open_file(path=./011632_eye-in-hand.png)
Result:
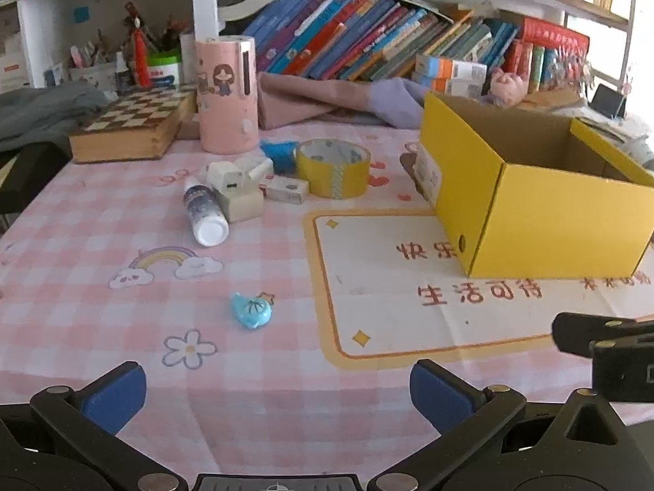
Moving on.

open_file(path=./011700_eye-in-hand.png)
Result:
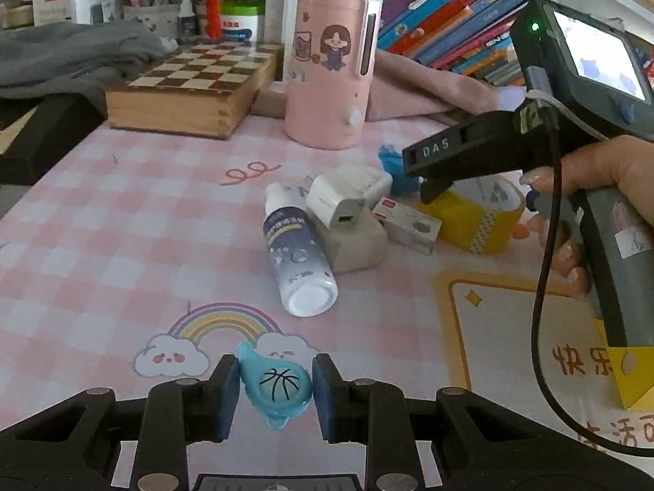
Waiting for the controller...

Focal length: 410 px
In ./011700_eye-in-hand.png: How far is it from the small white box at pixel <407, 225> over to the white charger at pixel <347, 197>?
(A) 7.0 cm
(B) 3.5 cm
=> A
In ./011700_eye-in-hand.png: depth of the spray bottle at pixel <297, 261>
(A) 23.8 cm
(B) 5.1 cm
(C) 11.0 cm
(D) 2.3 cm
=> A
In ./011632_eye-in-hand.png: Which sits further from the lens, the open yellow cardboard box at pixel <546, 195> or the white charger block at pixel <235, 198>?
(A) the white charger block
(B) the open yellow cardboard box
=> A
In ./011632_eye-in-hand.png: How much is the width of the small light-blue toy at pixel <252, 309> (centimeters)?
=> 3.1 cm.
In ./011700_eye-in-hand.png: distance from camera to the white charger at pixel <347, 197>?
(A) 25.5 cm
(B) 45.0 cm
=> A
